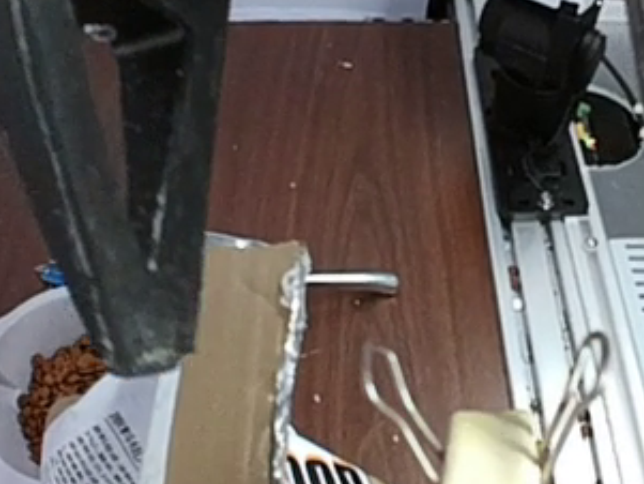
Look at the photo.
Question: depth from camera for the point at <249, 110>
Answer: roughly 60.9 cm

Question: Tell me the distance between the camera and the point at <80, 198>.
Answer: roughly 9.2 cm

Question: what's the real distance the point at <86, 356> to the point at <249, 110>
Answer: roughly 26.5 cm

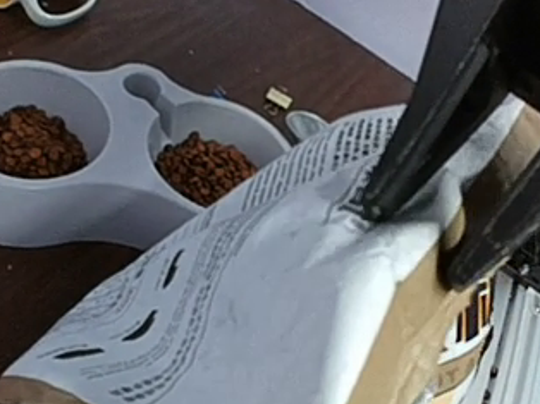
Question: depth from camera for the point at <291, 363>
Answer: roughly 10.7 cm

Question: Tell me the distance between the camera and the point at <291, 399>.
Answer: roughly 9.7 cm

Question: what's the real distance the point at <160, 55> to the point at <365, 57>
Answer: roughly 30.1 cm

